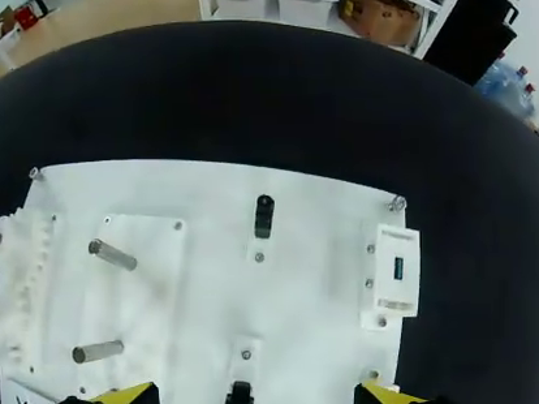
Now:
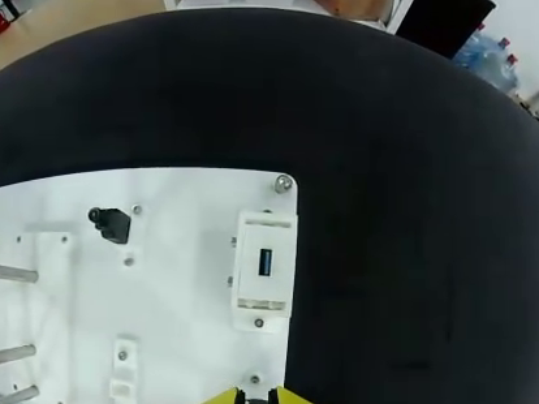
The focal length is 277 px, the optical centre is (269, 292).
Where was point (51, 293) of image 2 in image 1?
[156, 283]
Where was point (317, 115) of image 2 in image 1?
[408, 146]
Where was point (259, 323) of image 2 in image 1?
[383, 323]
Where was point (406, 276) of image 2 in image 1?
[477, 289]
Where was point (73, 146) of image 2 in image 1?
[171, 133]
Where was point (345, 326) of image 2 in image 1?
[437, 328]
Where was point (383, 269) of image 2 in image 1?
[462, 282]
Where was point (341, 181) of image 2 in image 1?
[432, 206]
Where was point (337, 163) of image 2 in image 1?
[428, 190]
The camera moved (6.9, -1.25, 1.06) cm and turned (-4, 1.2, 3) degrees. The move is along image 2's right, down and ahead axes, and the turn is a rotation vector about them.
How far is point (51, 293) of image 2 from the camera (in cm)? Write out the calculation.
In image 1: (156, 283)
Lens distortion: too large to triangulate
Depth: about 13.8 cm
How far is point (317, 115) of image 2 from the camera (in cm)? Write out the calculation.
In image 1: (408, 146)
Lens distortion: too large to triangulate
Depth: about 16.2 cm
